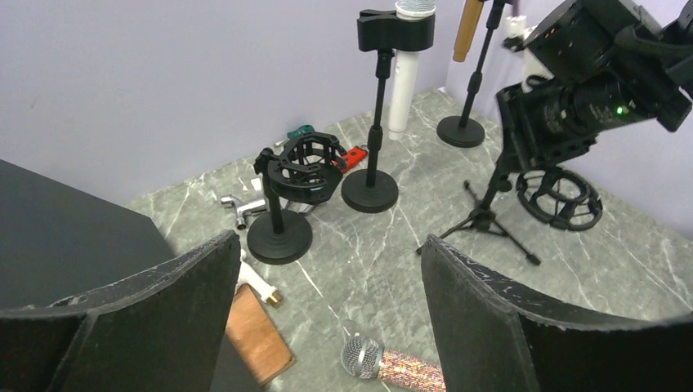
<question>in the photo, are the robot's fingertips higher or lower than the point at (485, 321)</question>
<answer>higher</answer>
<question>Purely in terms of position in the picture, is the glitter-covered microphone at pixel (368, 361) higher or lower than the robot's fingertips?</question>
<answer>lower</answer>
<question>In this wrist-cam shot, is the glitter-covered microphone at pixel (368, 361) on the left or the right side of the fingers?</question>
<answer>right</answer>
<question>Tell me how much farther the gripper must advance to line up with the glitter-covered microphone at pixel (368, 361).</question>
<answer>3.5 cm</answer>
